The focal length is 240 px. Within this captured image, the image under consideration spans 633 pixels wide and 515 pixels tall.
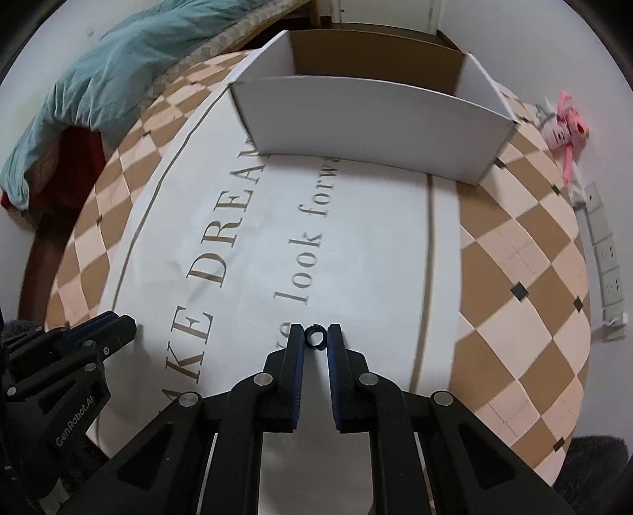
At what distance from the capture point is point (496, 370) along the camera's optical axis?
111 millimetres

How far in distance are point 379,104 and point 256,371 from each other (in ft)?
0.546

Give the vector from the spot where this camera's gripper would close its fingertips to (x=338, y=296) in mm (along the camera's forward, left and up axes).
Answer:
(7, -12, 21)

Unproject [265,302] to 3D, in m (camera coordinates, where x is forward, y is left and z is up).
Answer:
(0.139, 0.028, -0.019)

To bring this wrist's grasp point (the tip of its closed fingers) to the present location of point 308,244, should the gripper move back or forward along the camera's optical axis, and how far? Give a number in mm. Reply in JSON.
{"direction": "forward", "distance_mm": 19}

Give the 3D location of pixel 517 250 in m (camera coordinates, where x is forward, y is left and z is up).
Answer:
(0.133, -0.149, 0.014)

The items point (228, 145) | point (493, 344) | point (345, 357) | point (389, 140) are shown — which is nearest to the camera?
point (345, 357)

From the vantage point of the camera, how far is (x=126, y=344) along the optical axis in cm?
13.6

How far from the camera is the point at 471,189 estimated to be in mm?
152

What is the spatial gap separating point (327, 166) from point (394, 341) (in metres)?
0.126

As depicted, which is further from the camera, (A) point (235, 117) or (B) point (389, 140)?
(A) point (235, 117)

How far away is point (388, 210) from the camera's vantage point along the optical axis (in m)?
0.151

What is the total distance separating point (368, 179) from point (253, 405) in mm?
152

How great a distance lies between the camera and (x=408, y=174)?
0.159 m

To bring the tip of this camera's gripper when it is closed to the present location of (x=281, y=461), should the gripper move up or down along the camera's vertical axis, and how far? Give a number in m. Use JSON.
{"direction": "down", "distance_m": 0.074}

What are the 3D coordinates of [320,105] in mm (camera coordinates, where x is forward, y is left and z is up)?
(122, -3, 97)

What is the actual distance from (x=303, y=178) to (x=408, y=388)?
15.1 cm

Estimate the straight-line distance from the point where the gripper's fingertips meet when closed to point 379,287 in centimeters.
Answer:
4.5

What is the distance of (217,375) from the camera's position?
0.127 metres

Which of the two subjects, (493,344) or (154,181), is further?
(154,181)

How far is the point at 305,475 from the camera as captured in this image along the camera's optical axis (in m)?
0.104

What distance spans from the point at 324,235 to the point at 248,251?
4.9cm

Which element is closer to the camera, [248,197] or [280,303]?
[280,303]

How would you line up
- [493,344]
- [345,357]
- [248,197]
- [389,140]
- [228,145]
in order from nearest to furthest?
[345,357] < [493,344] < [389,140] < [248,197] < [228,145]

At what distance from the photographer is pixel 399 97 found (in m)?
0.103

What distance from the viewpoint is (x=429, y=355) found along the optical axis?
0.396 ft

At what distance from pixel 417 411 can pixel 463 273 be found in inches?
4.02
